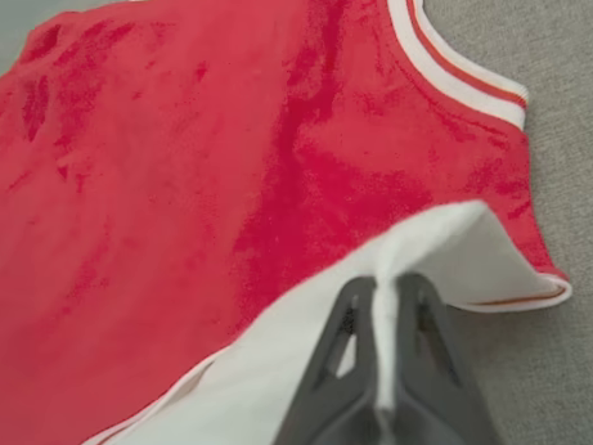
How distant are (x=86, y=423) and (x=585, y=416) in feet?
0.589

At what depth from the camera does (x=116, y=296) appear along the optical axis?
0.277 meters

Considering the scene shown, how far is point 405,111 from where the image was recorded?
0.806 feet

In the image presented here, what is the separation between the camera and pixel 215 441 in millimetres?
138

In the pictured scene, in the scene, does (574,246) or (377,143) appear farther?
(377,143)

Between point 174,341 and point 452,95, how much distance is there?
140 millimetres

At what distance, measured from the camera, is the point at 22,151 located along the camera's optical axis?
38.8cm

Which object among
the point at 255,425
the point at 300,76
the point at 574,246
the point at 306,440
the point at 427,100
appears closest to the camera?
the point at 306,440

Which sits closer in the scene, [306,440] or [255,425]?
[306,440]

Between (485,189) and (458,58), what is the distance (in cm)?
6.5

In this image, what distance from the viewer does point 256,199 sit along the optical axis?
0.819ft

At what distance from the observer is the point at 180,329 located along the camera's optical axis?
0.248 m

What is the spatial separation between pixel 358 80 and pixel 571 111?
0.092 metres

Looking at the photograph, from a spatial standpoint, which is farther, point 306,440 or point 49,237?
point 49,237

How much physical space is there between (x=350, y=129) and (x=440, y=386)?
0.183 meters

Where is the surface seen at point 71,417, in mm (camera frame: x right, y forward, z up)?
(-88, 256, -77)

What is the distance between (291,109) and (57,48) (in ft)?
0.591

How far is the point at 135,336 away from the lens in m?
0.259

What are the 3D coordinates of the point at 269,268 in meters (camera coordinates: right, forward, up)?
(-0.010, 0.240, -0.017)

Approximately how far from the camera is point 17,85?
0.401 m

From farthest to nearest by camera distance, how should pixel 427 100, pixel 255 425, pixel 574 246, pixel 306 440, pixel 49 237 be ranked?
1. pixel 49 237
2. pixel 427 100
3. pixel 574 246
4. pixel 255 425
5. pixel 306 440

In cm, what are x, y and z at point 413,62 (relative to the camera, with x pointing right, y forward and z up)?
(4.7, 25.3, 6.4)

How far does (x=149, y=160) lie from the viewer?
30.8 centimetres
